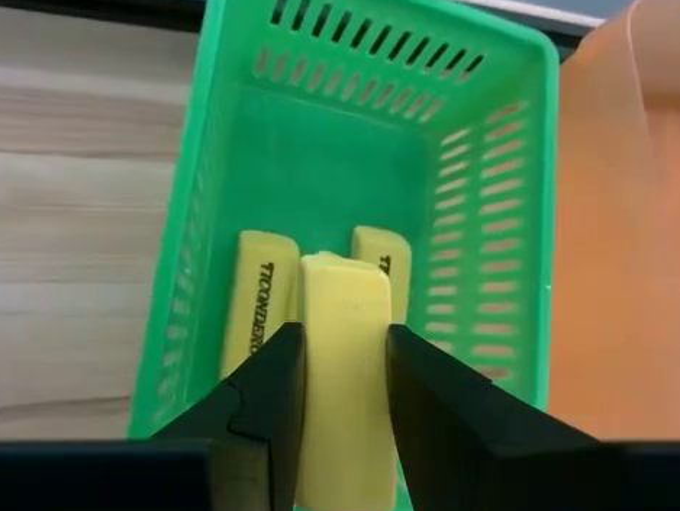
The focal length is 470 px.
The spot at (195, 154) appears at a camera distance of 12.6 centimetres.
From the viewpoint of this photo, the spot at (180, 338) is 13.7 centimetres away.
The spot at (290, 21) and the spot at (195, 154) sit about 6.2 centimetres from each other.
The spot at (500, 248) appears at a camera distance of 17.2 centimetres.
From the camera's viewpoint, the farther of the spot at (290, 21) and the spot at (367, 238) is the spot at (367, 238).
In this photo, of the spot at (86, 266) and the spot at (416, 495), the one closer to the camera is the spot at (416, 495).
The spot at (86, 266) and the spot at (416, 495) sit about 13.1 centimetres from each other.
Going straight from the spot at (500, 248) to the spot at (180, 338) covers 11.3 centimetres.
